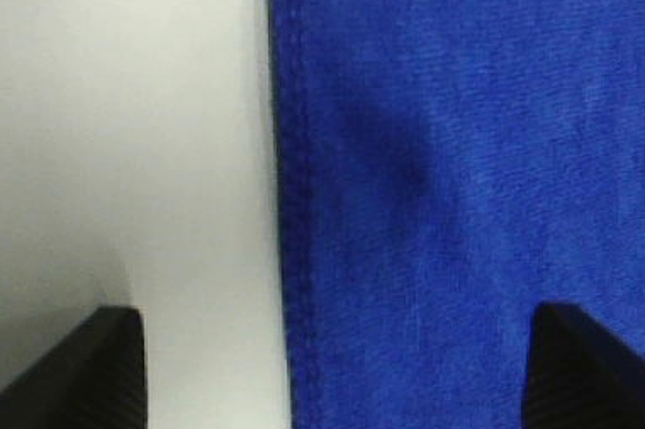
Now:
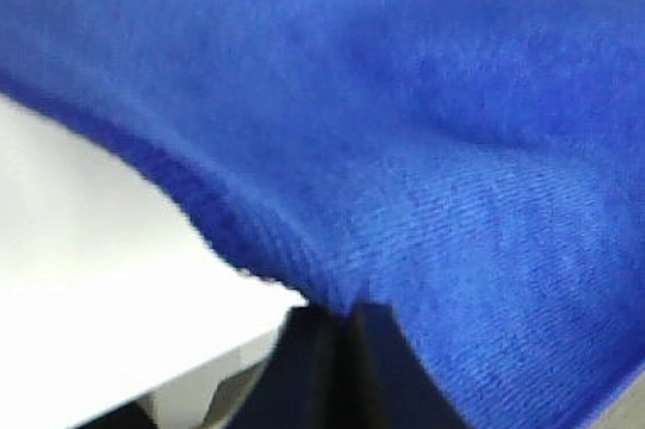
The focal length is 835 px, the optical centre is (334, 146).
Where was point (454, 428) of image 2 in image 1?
on the gripper
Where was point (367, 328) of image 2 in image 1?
on the gripper
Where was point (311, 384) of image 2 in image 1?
on the gripper
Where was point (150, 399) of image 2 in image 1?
out of view
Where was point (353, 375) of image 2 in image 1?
on the gripper
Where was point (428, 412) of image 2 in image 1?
on the gripper
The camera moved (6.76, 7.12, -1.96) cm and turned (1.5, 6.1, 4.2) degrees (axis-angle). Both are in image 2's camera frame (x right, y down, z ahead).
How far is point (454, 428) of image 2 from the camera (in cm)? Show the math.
In image 1: it moves with the camera, so can't triangulate
Depth: about 8.5 cm
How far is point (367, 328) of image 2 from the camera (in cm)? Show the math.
In image 1: it moves with the camera, so can't triangulate
Depth: about 10.7 cm
